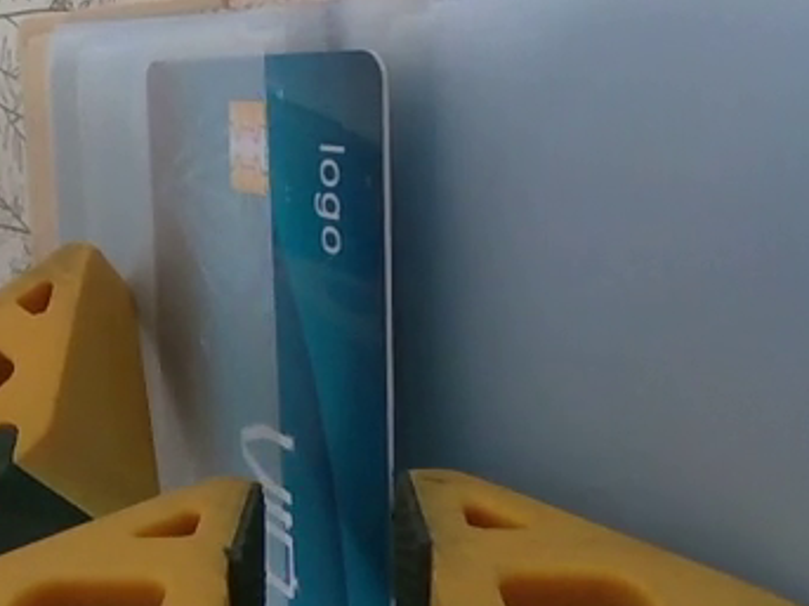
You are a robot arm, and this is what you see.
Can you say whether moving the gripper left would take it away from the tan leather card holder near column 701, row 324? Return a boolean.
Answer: true
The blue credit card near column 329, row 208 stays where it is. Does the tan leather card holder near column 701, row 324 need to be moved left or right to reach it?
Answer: left
